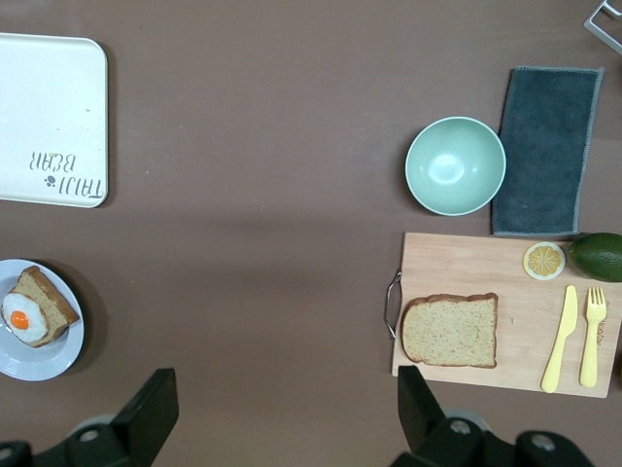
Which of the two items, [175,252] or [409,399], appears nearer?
[409,399]

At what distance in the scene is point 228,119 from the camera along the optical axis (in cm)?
58.4

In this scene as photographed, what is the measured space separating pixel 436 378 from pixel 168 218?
50.9cm

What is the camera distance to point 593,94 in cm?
52.2

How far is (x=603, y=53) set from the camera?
514 mm

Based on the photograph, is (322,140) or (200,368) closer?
(322,140)

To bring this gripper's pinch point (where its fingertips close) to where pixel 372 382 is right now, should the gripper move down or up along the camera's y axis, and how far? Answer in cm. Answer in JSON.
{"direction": "down", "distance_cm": 18.6}

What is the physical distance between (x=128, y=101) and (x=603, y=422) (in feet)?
2.984

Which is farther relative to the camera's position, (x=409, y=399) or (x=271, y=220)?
(x=271, y=220)

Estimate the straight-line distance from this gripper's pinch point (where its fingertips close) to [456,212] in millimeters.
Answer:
425

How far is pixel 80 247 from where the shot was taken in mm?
647

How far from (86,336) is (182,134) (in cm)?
40.4

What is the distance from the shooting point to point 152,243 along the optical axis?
0.631m

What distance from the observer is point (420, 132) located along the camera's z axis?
510mm

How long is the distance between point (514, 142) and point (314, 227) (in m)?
0.319

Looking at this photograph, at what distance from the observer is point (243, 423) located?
663 millimetres

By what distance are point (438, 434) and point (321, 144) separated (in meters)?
0.511

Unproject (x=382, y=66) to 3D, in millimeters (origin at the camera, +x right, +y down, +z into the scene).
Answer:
(101, -246, 548)

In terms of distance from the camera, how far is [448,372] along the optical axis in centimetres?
59.7

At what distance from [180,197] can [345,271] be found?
29.4cm

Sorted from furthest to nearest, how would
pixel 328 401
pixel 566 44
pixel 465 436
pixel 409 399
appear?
pixel 328 401, pixel 566 44, pixel 409 399, pixel 465 436

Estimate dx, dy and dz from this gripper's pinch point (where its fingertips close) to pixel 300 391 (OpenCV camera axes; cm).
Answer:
(-1.0, 20.8, 47.7)

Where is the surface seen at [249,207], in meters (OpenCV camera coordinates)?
(-0.102, -0.044, 0.602)

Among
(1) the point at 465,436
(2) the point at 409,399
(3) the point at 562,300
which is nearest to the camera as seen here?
(1) the point at 465,436

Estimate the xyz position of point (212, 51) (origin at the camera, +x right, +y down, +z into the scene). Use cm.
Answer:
(-15.4, -28.1, 57.1)

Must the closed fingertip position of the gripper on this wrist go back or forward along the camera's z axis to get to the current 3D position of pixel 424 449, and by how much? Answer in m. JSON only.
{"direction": "back", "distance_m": 0.071}

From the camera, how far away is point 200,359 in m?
0.653
